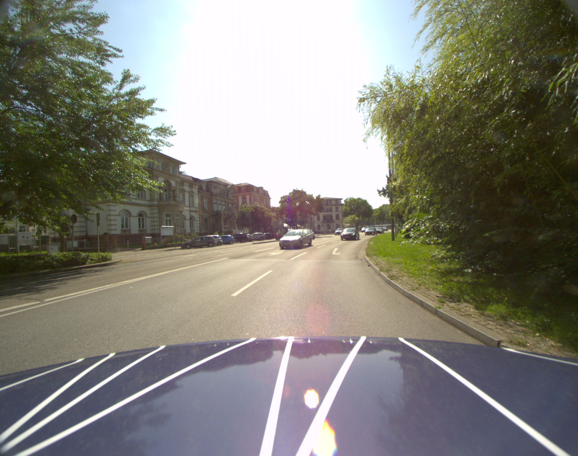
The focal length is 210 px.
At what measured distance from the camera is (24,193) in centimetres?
1061

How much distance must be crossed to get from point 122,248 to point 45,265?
1709 cm

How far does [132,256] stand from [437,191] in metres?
23.0

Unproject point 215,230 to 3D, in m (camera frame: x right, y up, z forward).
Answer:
(-15.17, -0.55, 44.54)

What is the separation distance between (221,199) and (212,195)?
358cm

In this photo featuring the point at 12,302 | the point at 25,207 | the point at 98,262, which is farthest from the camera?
the point at 98,262

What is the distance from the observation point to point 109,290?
21.7 ft

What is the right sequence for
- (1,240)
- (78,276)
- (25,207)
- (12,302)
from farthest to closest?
(1,240), (25,207), (78,276), (12,302)

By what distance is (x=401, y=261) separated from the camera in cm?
853

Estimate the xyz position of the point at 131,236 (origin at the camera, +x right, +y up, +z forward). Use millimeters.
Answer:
(-21713, -1129, 29768)

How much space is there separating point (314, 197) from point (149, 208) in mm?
30311

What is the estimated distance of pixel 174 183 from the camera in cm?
3697

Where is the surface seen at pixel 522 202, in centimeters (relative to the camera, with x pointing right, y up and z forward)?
(514, 56, 465)

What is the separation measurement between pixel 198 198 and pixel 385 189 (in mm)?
35897

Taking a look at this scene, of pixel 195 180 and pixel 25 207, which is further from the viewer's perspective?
pixel 195 180

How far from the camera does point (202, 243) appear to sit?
87.4 feet

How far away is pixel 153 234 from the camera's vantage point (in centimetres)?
3279

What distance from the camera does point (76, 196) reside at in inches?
435

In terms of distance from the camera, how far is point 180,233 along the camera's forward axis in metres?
34.7

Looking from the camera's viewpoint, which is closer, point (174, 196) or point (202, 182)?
point (174, 196)

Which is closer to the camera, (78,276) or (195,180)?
(78,276)

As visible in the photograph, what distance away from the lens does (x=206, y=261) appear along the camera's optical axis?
12378 millimetres

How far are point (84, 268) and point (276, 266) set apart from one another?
1065cm
